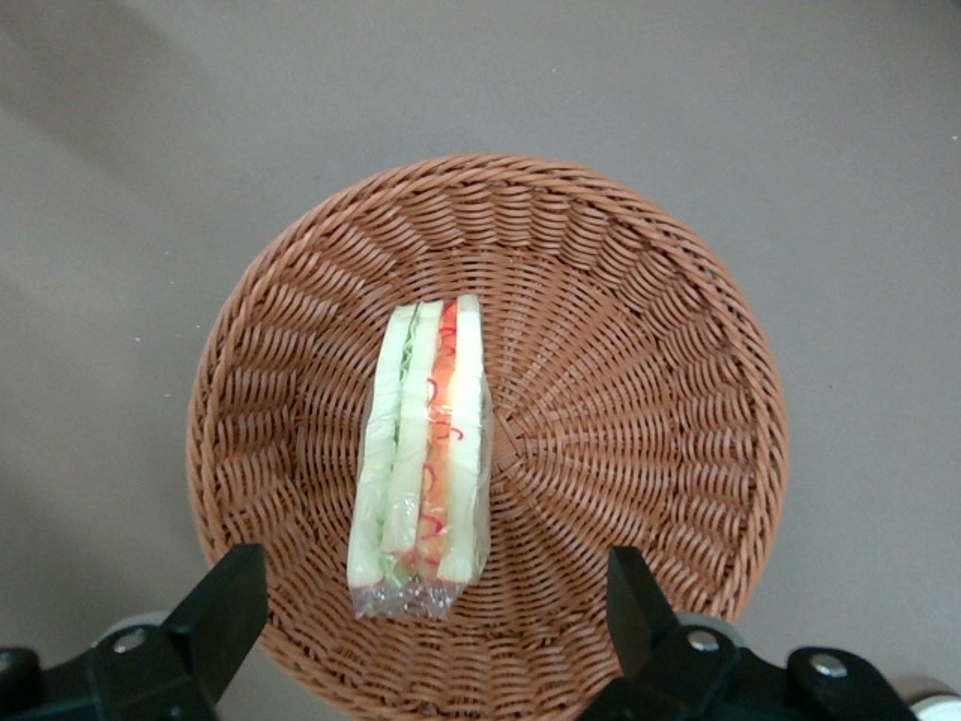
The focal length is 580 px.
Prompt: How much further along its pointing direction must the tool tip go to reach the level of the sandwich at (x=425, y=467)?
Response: 2.9 in

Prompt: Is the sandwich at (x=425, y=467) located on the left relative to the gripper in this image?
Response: Yes

